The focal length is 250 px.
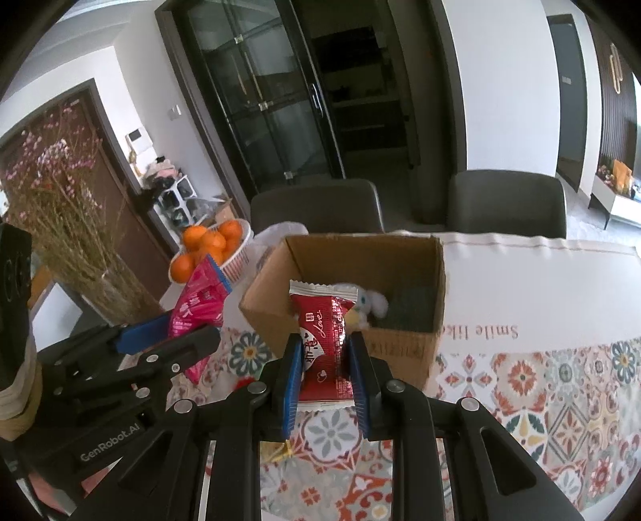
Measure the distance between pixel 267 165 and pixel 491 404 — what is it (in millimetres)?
1729

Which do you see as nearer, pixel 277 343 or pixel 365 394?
pixel 365 394

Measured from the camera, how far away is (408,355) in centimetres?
23.1

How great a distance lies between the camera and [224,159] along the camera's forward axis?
1502mm

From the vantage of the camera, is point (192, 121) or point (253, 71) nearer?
point (253, 71)

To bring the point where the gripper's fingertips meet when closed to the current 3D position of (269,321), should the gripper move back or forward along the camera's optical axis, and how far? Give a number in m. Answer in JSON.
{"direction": "forward", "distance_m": 0.153}

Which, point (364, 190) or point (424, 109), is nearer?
point (364, 190)

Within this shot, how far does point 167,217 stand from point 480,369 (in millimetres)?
2151

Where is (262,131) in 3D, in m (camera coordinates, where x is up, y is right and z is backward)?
(0.936, -0.402, -1.366)

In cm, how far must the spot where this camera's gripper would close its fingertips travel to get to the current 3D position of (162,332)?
11.9

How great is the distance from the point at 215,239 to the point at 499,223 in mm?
701

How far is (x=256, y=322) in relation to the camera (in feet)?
0.98

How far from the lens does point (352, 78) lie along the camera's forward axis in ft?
8.09

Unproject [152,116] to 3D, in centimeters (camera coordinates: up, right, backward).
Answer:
(119.8, -128.8, -122.1)

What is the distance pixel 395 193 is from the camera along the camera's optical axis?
2.08m

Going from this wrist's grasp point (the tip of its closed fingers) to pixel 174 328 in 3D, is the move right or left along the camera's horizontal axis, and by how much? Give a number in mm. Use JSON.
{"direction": "left", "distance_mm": 89}

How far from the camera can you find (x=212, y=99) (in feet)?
3.95

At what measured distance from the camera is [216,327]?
0.14m

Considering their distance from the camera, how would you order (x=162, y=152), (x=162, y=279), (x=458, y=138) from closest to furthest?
(x=458, y=138)
(x=162, y=152)
(x=162, y=279)

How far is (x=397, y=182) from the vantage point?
222.9cm

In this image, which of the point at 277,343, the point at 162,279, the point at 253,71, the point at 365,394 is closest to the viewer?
the point at 365,394

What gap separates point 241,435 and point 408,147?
1.63m

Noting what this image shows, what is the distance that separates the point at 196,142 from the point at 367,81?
242.0 cm

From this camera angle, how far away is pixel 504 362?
0.28m

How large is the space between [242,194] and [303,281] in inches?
60.99

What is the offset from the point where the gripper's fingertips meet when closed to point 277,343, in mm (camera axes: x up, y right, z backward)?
(-56, -66, -198)

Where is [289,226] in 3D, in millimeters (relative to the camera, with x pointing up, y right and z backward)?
(97, -70, -479)
